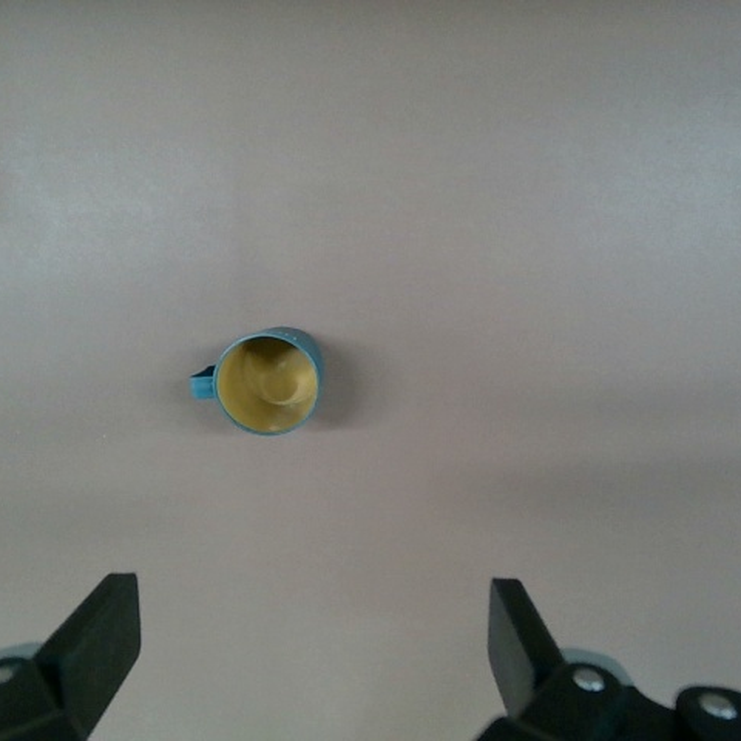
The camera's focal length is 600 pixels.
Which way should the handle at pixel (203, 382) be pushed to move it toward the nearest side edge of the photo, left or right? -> left
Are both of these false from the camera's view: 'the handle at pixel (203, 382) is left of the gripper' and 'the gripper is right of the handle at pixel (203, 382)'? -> no
